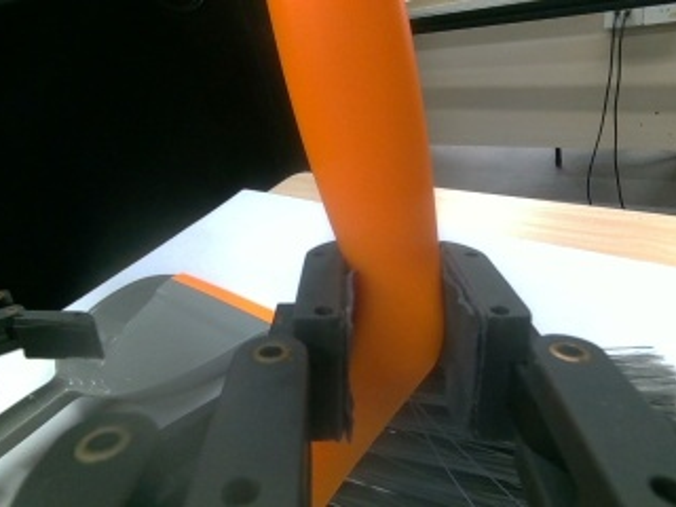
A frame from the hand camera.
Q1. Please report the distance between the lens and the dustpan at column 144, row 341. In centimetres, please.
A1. The depth is 41.0 cm.

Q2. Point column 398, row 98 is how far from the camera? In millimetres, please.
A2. I'd estimate 81 mm.

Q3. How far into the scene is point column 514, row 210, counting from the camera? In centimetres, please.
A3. Estimated at 47.1 cm.

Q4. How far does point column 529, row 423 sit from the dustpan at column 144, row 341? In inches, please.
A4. About 15.7 in apart.

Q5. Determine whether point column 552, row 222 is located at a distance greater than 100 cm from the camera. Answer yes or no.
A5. No.

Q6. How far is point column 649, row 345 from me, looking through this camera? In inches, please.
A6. That's 10.9 in.

